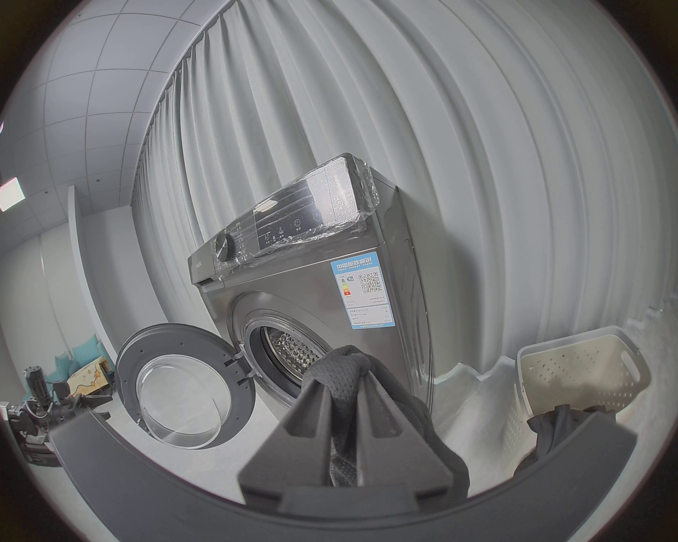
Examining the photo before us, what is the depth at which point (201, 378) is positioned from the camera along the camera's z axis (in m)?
0.413

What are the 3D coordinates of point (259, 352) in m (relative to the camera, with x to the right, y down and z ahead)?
(-0.244, 0.251, 0.505)

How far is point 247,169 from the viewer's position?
81.1cm

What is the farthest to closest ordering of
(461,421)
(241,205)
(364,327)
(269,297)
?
(241,205), (461,421), (269,297), (364,327)

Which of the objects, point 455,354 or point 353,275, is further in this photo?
point 455,354

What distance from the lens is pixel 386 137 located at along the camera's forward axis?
0.500 metres

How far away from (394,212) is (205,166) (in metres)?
1.188

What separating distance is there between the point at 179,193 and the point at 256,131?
3.066 ft

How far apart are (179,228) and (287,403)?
64.65 inches

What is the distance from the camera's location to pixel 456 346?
704mm

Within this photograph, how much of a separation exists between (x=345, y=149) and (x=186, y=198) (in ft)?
3.948

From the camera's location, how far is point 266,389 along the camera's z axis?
53.8 cm

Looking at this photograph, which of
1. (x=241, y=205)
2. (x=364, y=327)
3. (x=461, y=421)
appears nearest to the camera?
(x=364, y=327)

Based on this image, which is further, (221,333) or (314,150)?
(314,150)

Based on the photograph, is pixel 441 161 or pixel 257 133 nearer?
pixel 441 161

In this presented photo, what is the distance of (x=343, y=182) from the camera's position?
0.688 ft

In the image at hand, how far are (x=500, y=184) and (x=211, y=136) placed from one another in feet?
4.772

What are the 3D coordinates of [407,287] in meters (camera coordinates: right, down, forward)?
(0.127, 0.031, 0.329)

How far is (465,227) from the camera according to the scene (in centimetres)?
52.4

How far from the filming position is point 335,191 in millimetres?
216

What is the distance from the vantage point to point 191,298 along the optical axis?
5.086 feet

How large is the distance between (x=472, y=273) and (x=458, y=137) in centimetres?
44.6

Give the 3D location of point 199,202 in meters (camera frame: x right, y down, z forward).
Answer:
(-0.928, -0.456, 0.996)
